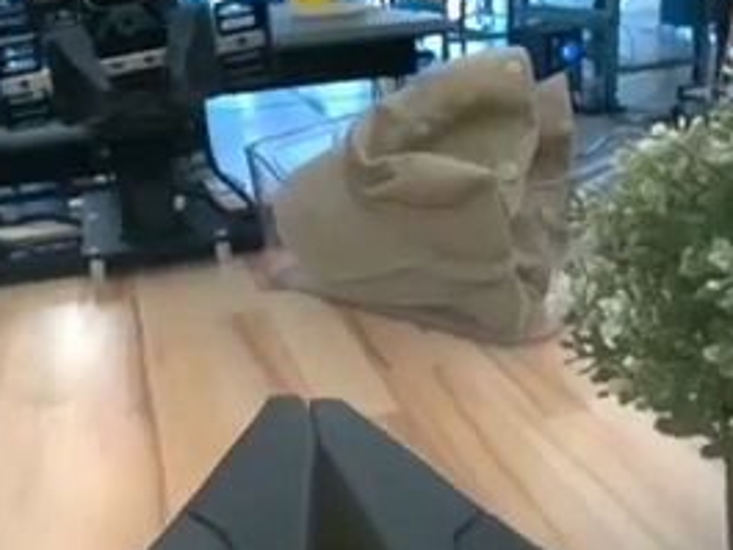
how far between the surface at (695, 333) and the surface at (338, 357)
A rough figure will do. -> They're about 317 millimeters apart.
camera to the surface at (70, 291) distance pls
A rough figure will do. -> It's roughly 703 millimeters from the lens.
Quick one: the surface at (637, 29) nearer the lens than the surface at (695, 333)? (Y/N) -> N
Which has more distance from the camera: the surface at (89, 543) or the surface at (670, 29)? -> Looks like the surface at (670, 29).
Straight-line distance, the surface at (89, 543) to the surface at (258, 266)? A rough figure will do. -> My estimate is 363 millimeters.
How far would I have to move to get from the surface at (670, 29) to the surface at (70, 291) in a straight line? A rough figure will do. -> I'd say 4189 millimeters.
How far off is the surface at (338, 357) from whoever took this picture? A rough figure will do. -> 575 millimeters, roughly.
